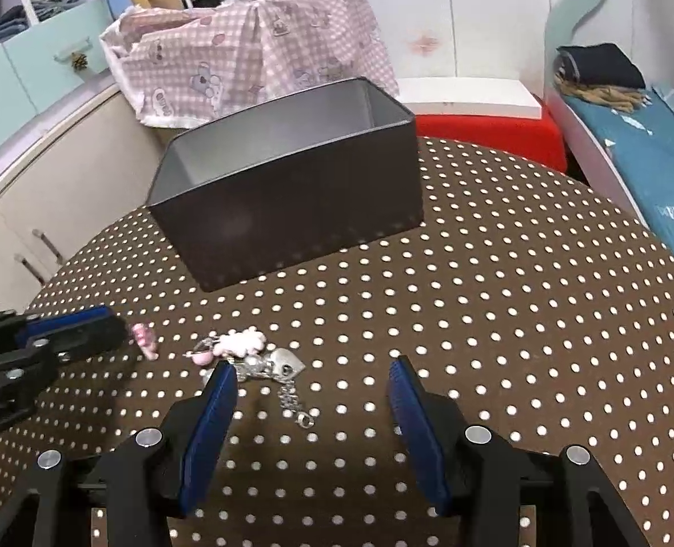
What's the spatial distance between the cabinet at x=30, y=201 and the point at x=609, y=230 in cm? A string stretched from the cabinet at x=30, y=201 to the point at x=609, y=230 would measure 89.5 cm.
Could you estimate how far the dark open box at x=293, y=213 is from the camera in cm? The dark open box at x=293, y=213 lies at roughly 17.9 cm from the camera.
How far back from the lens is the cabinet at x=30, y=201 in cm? The cabinet at x=30, y=201 sits 52.4 cm from the camera.
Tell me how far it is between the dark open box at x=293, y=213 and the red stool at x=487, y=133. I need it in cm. The real-world distance between the dark open box at x=293, y=213 and the red stool at x=487, y=133 is approximately 109.8 cm.
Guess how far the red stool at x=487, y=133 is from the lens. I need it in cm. In this image, the depth of the red stool at x=487, y=133 is roughly 103.7 cm.
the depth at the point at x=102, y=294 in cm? The camera sees the point at x=102, y=294 at a depth of 22.5 cm.
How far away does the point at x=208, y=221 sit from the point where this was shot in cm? The depth of the point at x=208, y=221 is 17.0 cm.
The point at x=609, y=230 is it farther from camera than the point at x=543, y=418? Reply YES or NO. YES.
